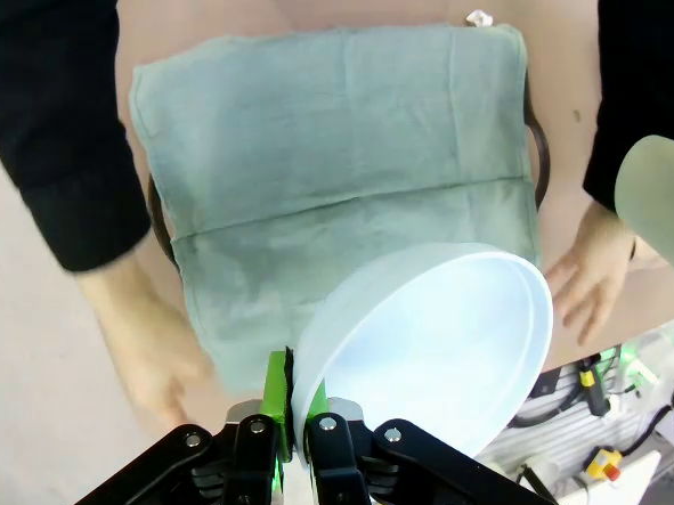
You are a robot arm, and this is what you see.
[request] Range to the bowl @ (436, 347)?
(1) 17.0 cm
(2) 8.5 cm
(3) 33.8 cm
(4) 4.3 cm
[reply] 1
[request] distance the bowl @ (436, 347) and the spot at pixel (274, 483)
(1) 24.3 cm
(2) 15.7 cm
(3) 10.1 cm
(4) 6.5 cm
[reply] 3
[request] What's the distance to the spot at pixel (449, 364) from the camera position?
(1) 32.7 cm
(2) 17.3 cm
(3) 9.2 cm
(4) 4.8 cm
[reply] 2
